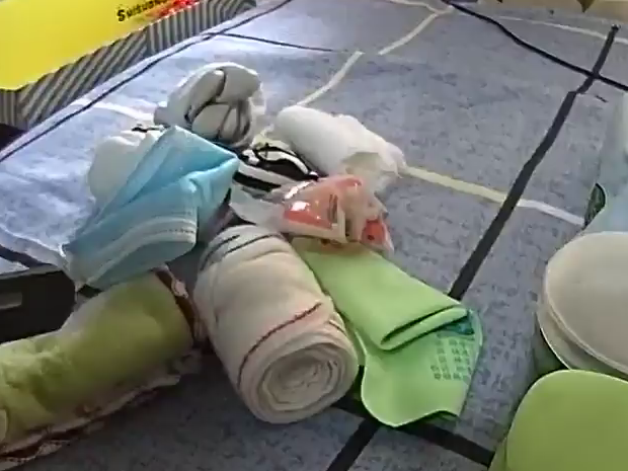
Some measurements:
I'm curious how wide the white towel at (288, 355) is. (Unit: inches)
1.7 in

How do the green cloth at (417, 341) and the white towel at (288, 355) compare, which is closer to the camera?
the white towel

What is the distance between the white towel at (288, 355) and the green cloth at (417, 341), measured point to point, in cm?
6.1 cm

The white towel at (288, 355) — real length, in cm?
7.8 cm

